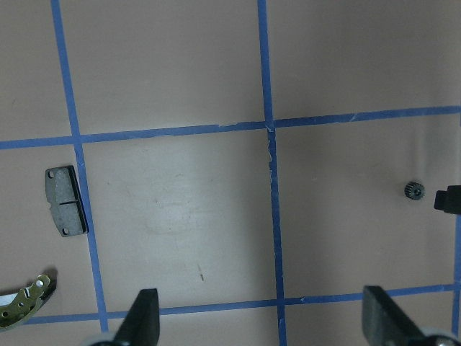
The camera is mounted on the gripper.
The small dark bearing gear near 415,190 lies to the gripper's right.
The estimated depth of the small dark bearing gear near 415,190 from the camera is 16.8 in.
